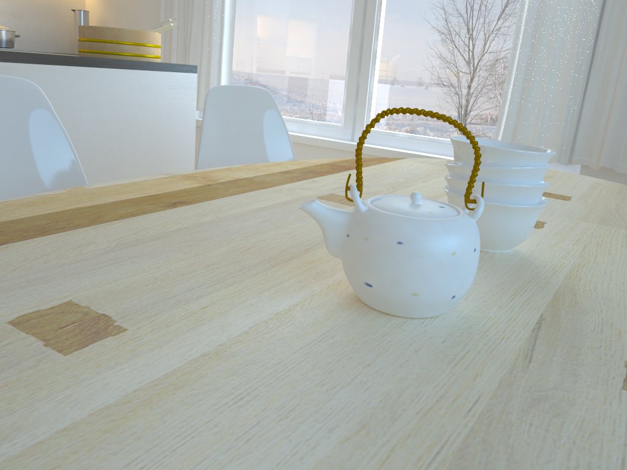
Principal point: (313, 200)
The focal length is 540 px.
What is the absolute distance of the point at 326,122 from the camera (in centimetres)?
365

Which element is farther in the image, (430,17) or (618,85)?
(430,17)

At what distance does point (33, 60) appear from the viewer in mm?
2017

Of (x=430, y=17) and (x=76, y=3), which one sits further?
(x=76, y=3)

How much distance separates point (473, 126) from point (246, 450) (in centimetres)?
299

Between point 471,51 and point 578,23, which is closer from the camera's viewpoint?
point 578,23

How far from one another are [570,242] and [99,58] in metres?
2.00

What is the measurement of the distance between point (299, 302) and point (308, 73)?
10.6 feet

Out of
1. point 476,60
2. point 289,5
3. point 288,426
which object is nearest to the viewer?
point 288,426

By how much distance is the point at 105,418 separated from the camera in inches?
14.5

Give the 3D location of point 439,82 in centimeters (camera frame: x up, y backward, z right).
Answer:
(70, -319, 74)

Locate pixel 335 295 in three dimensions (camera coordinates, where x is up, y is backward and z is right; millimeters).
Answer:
(-105, -602, 24)

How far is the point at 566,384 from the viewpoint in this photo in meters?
0.46

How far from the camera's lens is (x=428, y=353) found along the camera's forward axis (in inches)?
19.3

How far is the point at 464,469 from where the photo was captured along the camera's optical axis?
35cm

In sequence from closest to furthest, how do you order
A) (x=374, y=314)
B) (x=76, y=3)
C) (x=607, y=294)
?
(x=374, y=314)
(x=607, y=294)
(x=76, y=3)

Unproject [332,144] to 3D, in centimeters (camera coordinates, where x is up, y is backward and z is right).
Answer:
(36, -349, 12)

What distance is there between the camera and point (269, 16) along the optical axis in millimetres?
3775

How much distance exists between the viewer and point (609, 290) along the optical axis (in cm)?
69

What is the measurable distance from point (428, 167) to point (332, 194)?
0.54m

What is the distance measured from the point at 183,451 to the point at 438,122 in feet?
10.1

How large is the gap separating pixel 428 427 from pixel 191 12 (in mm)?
3944

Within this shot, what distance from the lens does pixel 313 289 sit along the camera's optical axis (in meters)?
0.61
